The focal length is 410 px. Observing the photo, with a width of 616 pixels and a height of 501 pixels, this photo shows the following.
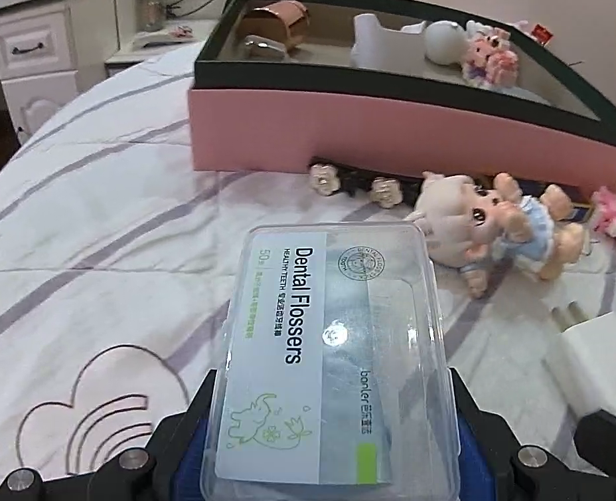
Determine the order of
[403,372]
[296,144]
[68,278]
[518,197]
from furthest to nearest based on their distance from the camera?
[296,144], [518,197], [68,278], [403,372]

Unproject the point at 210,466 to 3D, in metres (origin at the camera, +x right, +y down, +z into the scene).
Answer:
(-0.022, 0.048, 0.081)

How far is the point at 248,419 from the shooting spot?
0.285 feet

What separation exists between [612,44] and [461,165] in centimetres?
162.8

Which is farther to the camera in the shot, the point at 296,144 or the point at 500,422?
the point at 296,144

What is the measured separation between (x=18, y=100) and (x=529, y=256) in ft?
4.205

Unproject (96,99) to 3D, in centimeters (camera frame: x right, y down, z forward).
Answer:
(-15.3, -11.0, 25.2)

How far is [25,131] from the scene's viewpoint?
993mm

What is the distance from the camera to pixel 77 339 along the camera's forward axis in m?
0.127

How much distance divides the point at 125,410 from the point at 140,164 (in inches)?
5.26

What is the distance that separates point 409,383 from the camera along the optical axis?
0.090 metres

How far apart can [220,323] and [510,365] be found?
11.0 cm

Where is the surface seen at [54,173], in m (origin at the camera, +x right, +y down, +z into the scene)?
(-0.138, -0.043, 0.189)

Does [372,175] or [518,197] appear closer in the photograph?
[518,197]

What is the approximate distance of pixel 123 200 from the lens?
18.0 centimetres

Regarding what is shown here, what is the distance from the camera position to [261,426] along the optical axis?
0.085m

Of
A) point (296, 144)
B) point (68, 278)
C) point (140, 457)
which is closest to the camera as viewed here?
point (140, 457)

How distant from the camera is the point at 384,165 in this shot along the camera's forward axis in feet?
0.678

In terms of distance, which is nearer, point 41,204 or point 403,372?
point 403,372

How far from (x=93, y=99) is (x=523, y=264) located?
29.5 centimetres

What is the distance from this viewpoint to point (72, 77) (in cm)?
88.3

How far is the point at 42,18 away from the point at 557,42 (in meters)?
1.668

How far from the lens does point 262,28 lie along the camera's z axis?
0.286 m
